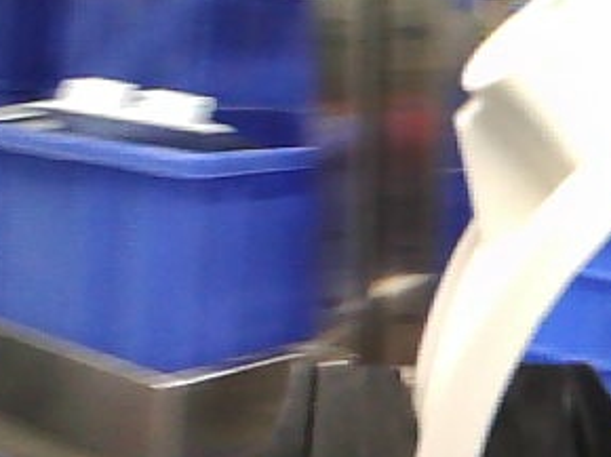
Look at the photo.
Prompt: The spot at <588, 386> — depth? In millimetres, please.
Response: Around 102 millimetres

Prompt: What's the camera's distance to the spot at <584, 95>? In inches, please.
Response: Around 4.0 inches

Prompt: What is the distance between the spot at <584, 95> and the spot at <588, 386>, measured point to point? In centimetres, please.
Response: Around 2.9 centimetres

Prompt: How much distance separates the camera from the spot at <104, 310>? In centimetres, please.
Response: Around 74.0 centimetres

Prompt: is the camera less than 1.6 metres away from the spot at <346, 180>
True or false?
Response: True

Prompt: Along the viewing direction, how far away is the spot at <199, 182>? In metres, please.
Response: Around 0.701 metres

